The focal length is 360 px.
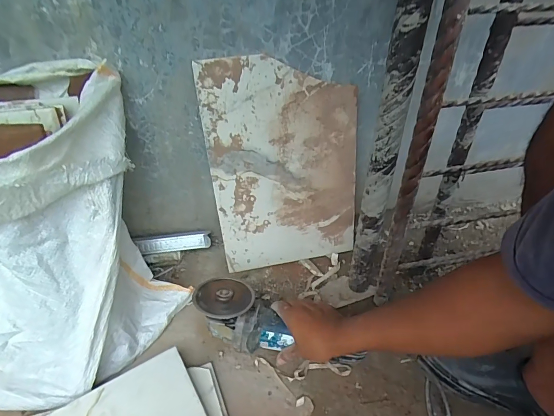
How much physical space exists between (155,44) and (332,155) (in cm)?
33.8

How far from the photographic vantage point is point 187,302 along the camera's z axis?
2.125ft

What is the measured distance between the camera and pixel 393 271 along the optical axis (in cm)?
61.1

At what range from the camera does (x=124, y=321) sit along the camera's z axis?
1.879ft

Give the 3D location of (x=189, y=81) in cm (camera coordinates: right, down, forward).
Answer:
(-13.6, -19.8, 55.5)

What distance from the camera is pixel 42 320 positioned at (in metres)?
0.477

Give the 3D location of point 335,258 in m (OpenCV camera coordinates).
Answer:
(0.119, 0.103, 0.720)

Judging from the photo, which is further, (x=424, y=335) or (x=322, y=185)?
(x=322, y=185)

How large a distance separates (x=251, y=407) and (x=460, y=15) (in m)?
0.581

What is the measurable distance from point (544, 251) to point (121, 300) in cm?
56.6

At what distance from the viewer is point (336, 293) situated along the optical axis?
688 millimetres

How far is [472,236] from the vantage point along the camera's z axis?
828 millimetres

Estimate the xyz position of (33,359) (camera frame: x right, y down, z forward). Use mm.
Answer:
(-332, 206, 483)

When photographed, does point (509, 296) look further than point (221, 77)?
No

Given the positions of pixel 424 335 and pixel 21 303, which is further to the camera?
pixel 21 303

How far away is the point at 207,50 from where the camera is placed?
0.537m

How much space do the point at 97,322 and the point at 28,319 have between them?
84mm

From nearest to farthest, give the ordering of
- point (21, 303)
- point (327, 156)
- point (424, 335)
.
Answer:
point (424, 335) → point (21, 303) → point (327, 156)

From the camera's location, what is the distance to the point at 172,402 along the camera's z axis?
0.501m

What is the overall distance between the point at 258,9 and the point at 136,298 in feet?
1.669

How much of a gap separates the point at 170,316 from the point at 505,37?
655 millimetres

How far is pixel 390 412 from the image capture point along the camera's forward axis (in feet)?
1.756

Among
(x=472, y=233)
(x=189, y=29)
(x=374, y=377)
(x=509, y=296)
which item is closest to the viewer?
(x=509, y=296)
